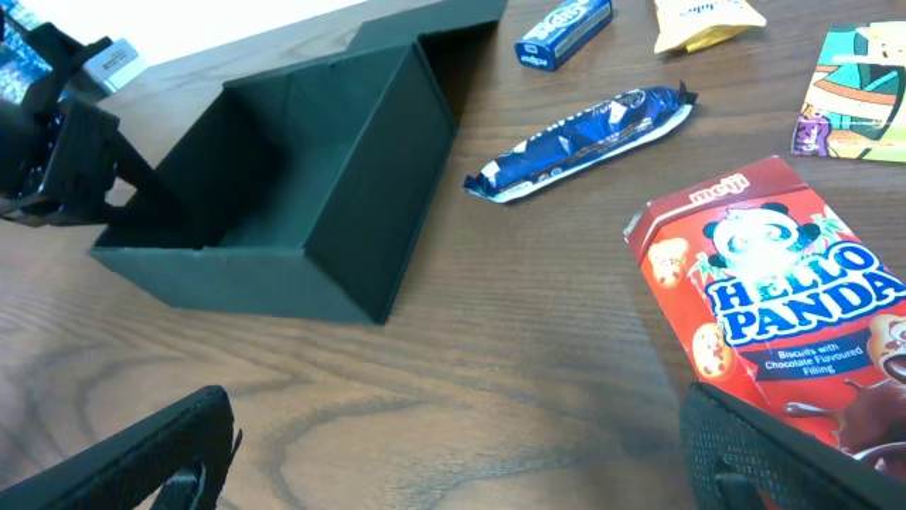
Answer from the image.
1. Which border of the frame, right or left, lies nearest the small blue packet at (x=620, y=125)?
right
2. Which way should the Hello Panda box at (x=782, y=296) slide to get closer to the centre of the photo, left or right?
left
